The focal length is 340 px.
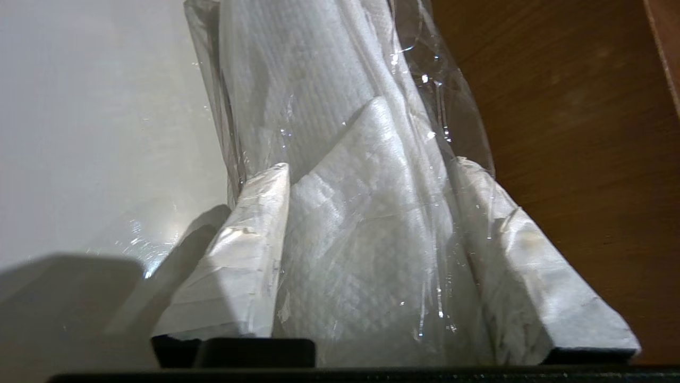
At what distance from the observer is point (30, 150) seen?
5.05 inches

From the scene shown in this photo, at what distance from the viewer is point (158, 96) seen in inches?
6.32

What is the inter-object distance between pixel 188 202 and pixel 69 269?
0.05 m

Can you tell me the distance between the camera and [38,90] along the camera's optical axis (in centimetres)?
13.5

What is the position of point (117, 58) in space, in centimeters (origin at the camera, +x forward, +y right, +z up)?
(15.4, -10.2, 6.1)

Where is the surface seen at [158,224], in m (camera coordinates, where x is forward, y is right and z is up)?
(0.148, -0.080, -0.014)

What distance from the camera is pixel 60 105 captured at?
0.451 feet

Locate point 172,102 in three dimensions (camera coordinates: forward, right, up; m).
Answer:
(0.164, -0.082, 0.043)

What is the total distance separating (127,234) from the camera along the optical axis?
0.14 meters

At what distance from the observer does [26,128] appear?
13.0cm

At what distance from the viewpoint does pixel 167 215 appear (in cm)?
15.1

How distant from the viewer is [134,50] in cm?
15.9

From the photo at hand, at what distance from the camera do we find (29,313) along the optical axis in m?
0.12
